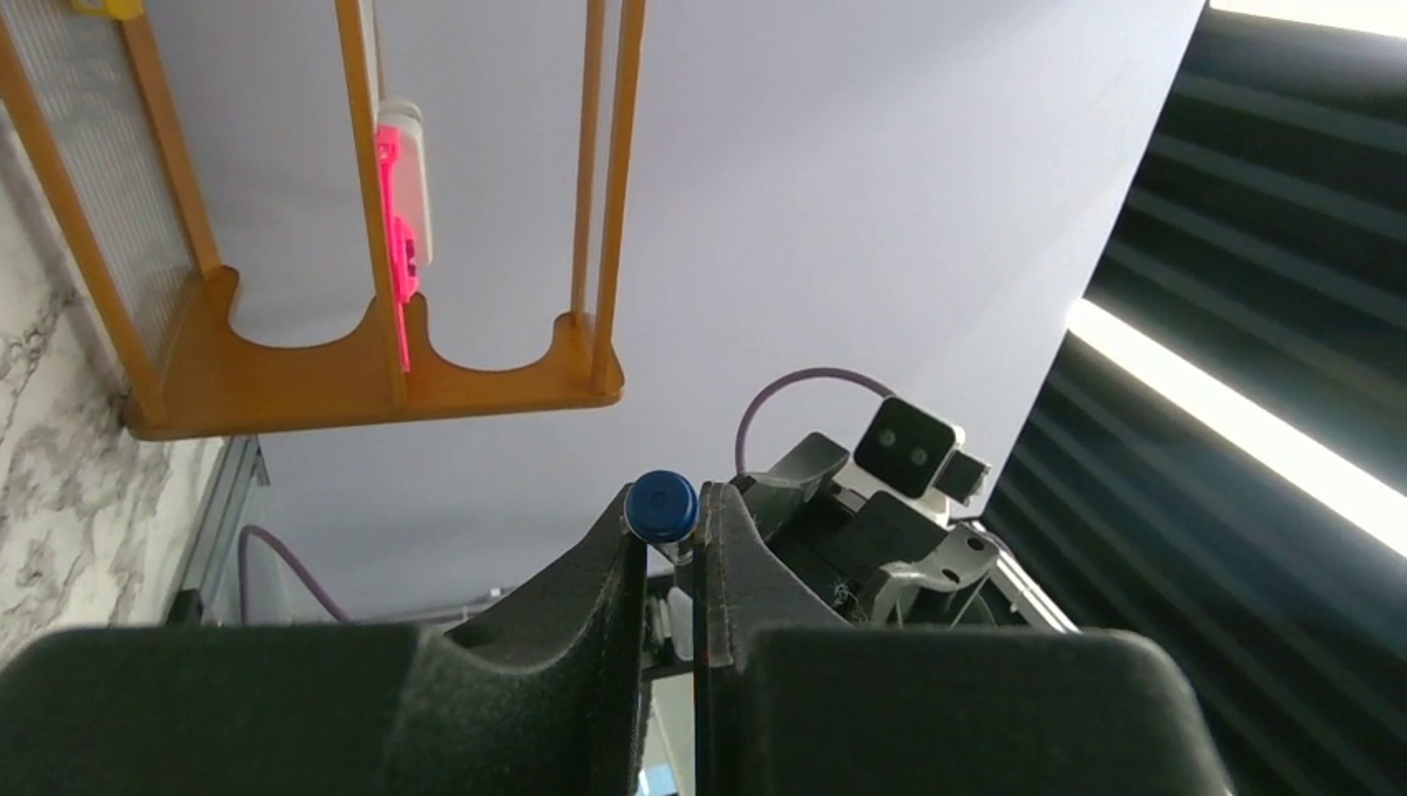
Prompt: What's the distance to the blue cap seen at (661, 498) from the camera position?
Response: 0.117 m

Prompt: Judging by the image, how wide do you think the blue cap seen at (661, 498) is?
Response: 0.011 m

